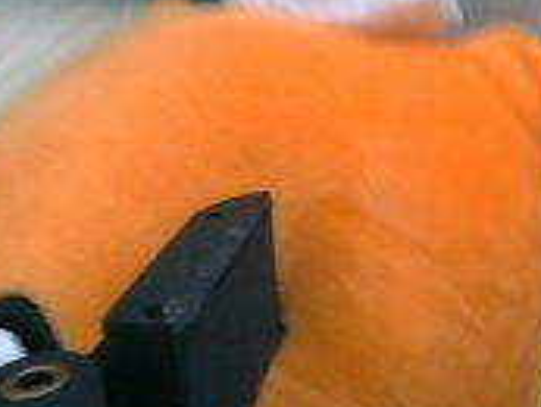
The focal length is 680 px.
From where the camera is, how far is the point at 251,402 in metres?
0.085

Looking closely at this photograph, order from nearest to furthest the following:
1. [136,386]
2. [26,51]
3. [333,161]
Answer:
[136,386] < [333,161] < [26,51]

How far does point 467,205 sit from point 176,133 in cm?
5.3

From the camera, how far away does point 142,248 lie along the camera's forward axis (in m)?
0.104

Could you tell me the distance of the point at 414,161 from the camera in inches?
4.49

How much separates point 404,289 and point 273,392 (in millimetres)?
26

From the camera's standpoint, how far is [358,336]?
10.2 centimetres

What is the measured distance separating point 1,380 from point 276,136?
0.214 ft

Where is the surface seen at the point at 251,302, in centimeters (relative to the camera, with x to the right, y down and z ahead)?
(-0.2, 1.2, 8.5)

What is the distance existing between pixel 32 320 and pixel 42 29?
0.229m

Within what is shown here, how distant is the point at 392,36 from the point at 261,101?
0.095ft

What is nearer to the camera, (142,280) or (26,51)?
(142,280)

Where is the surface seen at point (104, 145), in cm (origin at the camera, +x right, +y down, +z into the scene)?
(-2.8, -1.0, 12.7)

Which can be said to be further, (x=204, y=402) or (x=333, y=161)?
(x=333, y=161)

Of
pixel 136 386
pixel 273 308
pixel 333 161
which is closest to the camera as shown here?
pixel 136 386

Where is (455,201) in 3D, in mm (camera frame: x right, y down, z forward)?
(31, 0, 111)

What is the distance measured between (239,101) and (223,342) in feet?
0.196

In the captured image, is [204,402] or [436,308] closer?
[204,402]

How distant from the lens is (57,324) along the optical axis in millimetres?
102

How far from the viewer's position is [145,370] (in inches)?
2.71

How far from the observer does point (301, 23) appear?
131mm

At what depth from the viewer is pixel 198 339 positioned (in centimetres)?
7.0

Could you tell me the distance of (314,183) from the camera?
0.117 metres
